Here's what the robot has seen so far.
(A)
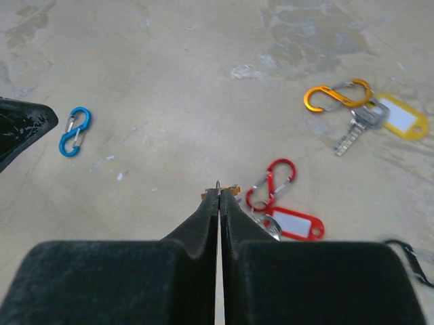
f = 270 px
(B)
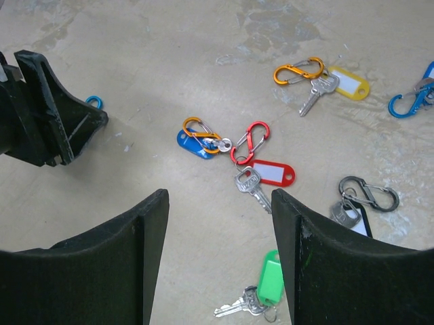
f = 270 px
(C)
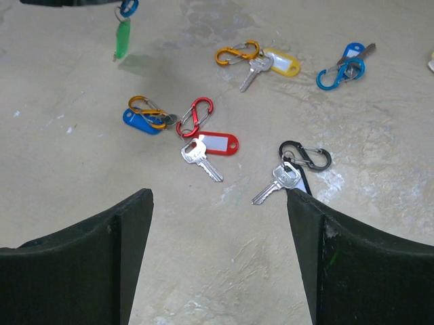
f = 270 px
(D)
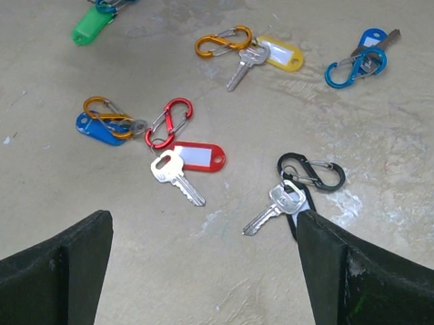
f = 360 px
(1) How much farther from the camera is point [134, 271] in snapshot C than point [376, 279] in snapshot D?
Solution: 38 mm
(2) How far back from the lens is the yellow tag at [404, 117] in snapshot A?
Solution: 206 mm
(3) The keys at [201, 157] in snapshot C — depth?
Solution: 270 mm
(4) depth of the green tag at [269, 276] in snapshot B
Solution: 242 mm
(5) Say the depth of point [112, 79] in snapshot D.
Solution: 318 mm
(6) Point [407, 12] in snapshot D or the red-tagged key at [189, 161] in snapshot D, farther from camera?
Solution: Point [407, 12] in snapshot D
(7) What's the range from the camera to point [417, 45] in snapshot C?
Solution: 292 mm
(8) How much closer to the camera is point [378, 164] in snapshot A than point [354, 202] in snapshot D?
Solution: 59 mm
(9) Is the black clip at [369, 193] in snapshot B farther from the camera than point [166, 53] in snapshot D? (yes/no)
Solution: No
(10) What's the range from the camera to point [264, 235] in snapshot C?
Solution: 246 mm
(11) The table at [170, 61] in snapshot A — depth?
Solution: 256 mm
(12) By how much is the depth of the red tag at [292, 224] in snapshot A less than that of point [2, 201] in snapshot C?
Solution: 60 mm
